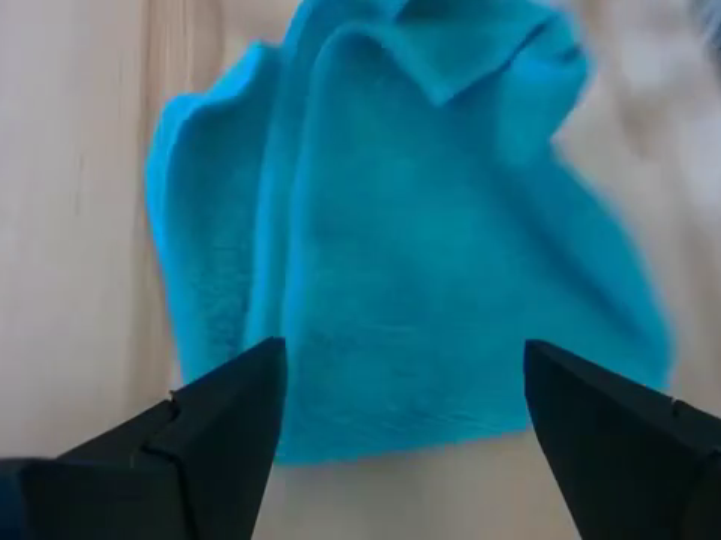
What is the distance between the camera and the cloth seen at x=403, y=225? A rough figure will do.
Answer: 16 cm
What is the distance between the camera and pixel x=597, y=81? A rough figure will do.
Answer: 25 cm
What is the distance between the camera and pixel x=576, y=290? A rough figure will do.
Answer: 18 cm
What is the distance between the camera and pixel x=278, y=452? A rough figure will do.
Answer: 12 cm
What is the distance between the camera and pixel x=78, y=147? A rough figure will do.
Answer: 13 cm
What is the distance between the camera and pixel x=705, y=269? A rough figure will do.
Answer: 23 cm
